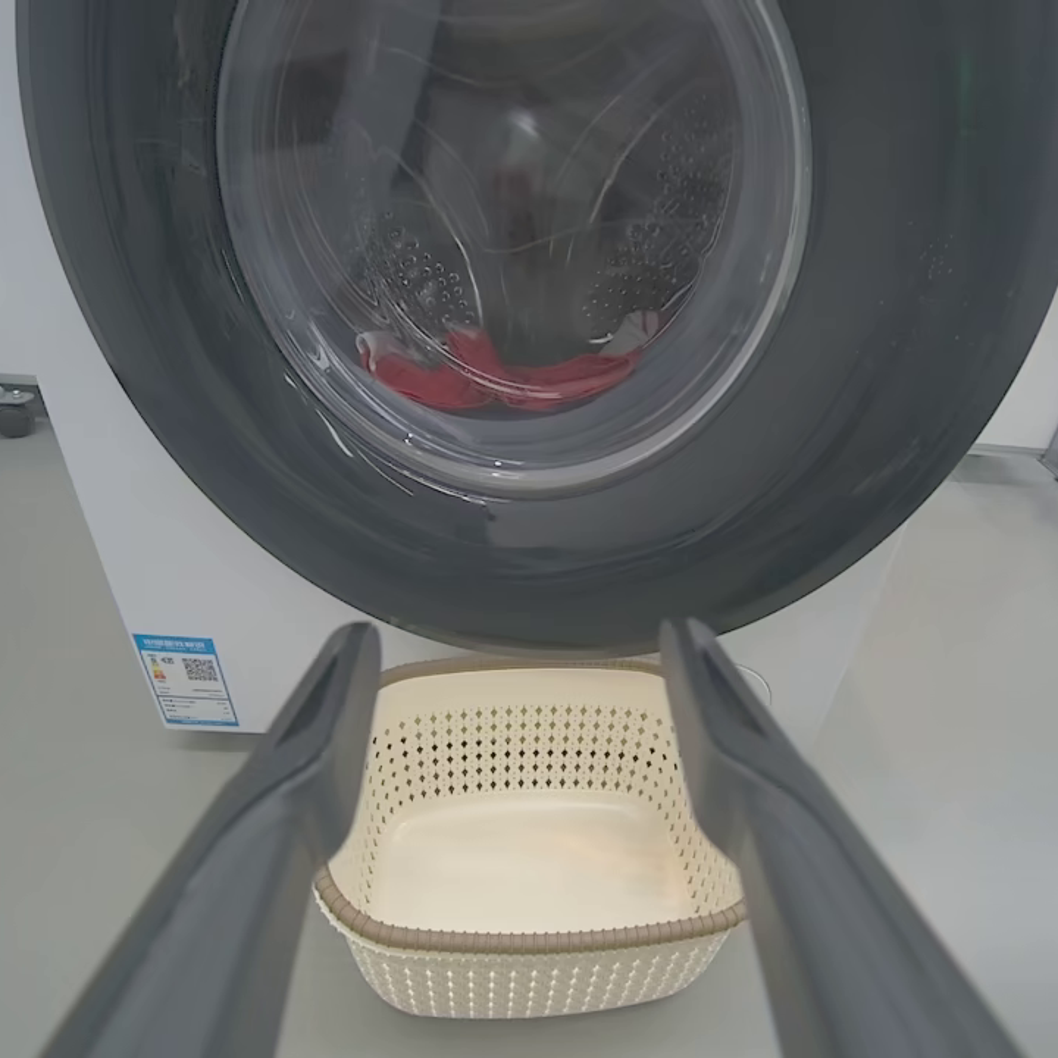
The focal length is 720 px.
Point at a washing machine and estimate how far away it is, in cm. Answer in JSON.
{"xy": [548, 306], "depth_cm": 44.5}
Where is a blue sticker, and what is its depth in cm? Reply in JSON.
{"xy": [177, 656], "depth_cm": 54.3}
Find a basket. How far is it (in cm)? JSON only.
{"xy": [529, 891], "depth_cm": 50.6}
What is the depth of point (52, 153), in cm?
33.3
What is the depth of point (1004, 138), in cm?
29.8
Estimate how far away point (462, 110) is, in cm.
38.1
